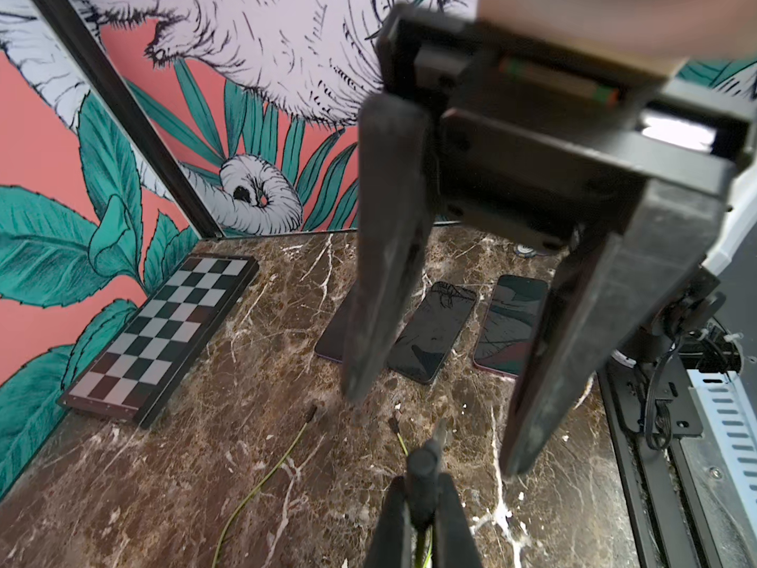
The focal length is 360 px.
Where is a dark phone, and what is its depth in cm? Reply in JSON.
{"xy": [422, 347], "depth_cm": 46.7}
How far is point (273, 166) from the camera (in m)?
0.68
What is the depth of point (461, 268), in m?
0.56
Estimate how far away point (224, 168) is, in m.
0.70
